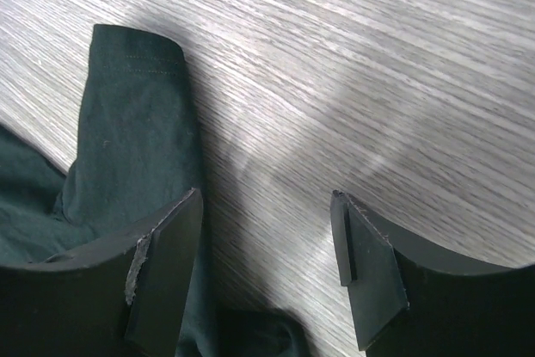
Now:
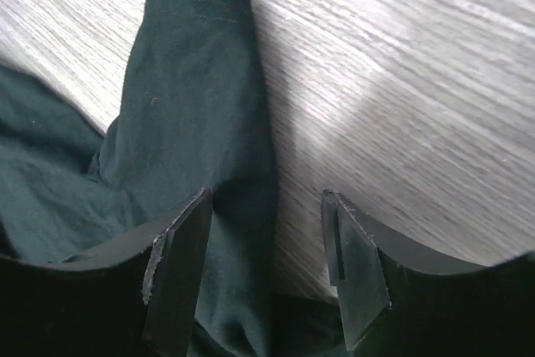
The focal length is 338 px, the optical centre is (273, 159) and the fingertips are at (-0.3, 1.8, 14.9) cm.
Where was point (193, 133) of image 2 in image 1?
[142, 170]
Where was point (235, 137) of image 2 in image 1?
[175, 171]
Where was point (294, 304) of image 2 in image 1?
[244, 317]
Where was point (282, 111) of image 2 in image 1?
[218, 147]
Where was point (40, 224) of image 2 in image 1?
[11, 260]
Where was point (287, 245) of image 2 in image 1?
[235, 264]
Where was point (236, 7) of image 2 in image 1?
[167, 60]
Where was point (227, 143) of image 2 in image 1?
[170, 177]
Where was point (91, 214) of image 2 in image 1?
[59, 250]
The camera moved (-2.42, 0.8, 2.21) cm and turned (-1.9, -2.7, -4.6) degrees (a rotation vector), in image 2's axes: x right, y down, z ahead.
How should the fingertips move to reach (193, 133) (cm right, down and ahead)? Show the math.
Same point in image 1: (142, 170)
Lens distortion: small
With the camera's turn undone = (142, 170) rotated by (1.9, 2.7, 4.6) degrees = (160, 149)
Parallax in x = 160 - 193 = -33 px
Pixels from centre = 160 - 273 = -113 px
Depth = (focal length × move right - pixels from centre × move ahead) / parallax = (338 × (-2.42) - (-113) × 2.21) / (-33) = (-817.96 - (-249.73)) / (-33) = -568.23 / (-33) = 17.2 cm
Right of the camera = (x - centre x) × depth / focal length = (193 - 273) × 17.2 / 338 = -4.1 cm
Down from the camera = (y - centre y) × depth / focal length = (133 - 159) × 17.2 / 338 = -1.3 cm
Offset = (right, down, depth) - fingertips = (-4.1, -1.3, 17.2) - (-0.3, 1.8, 14.9) = (-3.8, -3.1, 2.3) cm
Between the fingers? no
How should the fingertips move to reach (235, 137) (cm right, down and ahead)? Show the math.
Same point in image 1: (175, 171)
Lens distortion: small
With the camera's turn undone = (175, 171) rotated by (1.9, 2.7, 4.6) degrees = (192, 153)
Parallax in x = 192 - 235 = -43 px
Pixels from centre = 192 - 273 = -81 px
Depth = (focal length × move right - pixels from centre × move ahead) / parallax = (338 × (-2.42) - (-81) × 2.21) / (-43) = (-817.96 - (-179.01)) / (-43) = -638.95 / (-43) = 14.9 cm
Right of the camera = (x - centre x) × depth / focal length = (235 - 273) × 14.9 / 338 = -1.7 cm
Down from the camera = (y - centre y) × depth / focal length = (137 - 159) × 14.9 / 338 = -1.0 cm
Offset = (right, down, depth) - fingertips = (-1.7, -1.0, 14.9) - (-0.3, 1.8, 14.9) = (-1.4, -2.8, 0.0) cm
Between the fingers? no
